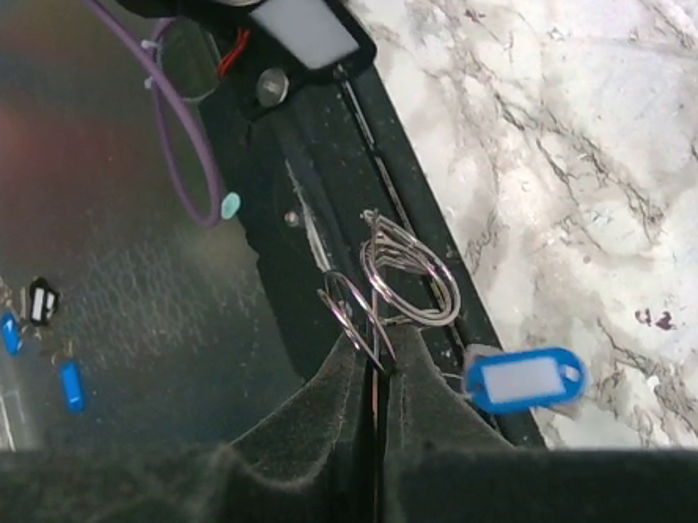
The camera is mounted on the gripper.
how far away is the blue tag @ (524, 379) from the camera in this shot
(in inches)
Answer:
13.7
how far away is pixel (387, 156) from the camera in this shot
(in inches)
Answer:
16.8
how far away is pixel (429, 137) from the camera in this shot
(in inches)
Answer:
15.8
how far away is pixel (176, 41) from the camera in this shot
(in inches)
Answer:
21.3
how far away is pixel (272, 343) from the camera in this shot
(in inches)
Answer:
18.6
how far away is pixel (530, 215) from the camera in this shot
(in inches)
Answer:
14.2
